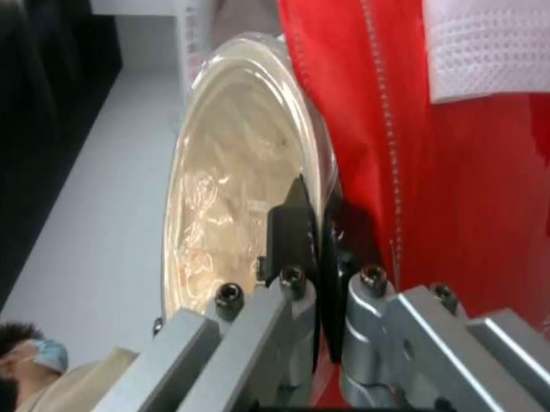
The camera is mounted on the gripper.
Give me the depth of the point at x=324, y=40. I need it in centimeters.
12.5 centimeters

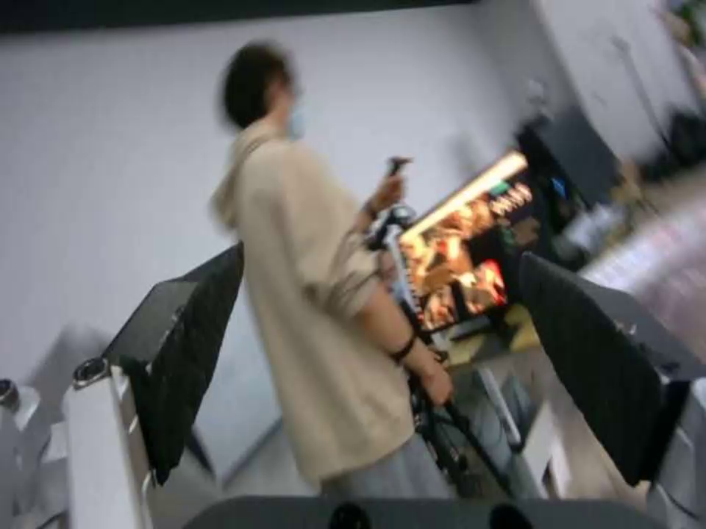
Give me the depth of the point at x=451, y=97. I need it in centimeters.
455.5 centimeters

